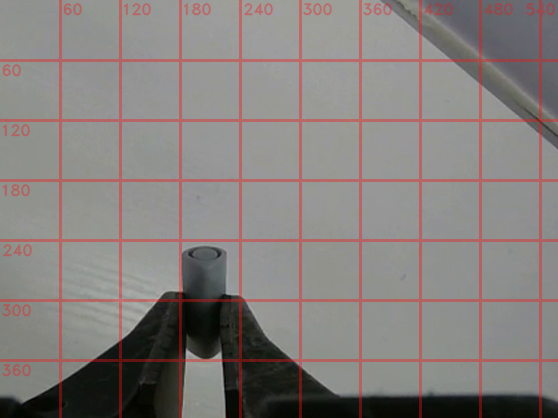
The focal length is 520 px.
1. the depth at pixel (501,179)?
48.9 centimeters
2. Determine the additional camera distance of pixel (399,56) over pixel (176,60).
11.4 centimeters
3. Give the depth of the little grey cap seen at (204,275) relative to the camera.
13.7 centimeters
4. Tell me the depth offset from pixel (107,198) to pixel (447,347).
15.3 centimeters
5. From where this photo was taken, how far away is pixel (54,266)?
25.7 centimeters
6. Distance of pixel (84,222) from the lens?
26.8 centimeters
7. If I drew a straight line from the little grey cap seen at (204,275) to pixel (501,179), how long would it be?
41.5 centimeters
